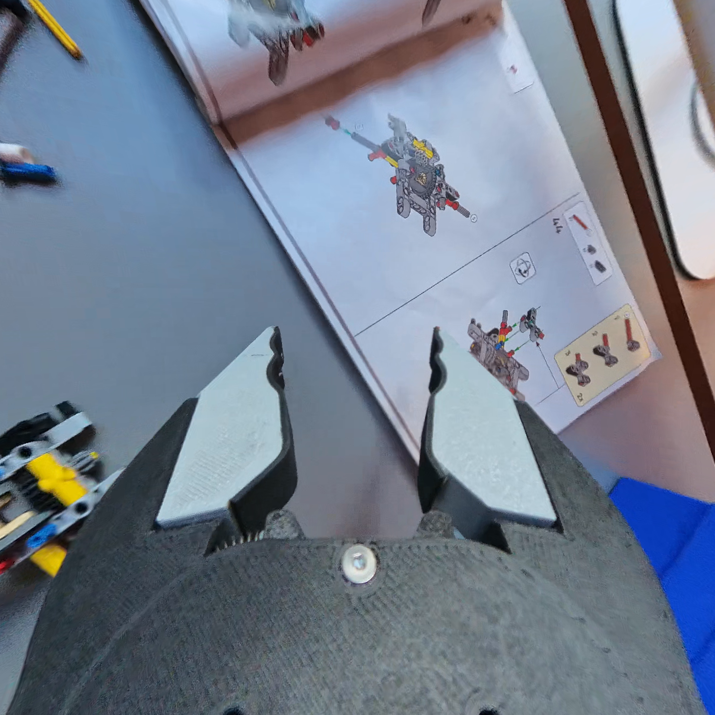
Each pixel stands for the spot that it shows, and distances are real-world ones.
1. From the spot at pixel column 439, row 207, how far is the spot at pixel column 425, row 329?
7.2 centimeters
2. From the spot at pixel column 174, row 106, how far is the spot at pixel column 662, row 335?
35.1 centimeters
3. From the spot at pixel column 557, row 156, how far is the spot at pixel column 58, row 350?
30.8 centimeters
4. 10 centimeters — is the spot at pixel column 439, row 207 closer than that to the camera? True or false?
False
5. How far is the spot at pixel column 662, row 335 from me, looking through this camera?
23.1 centimeters
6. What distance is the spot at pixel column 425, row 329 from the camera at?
17.9 centimeters
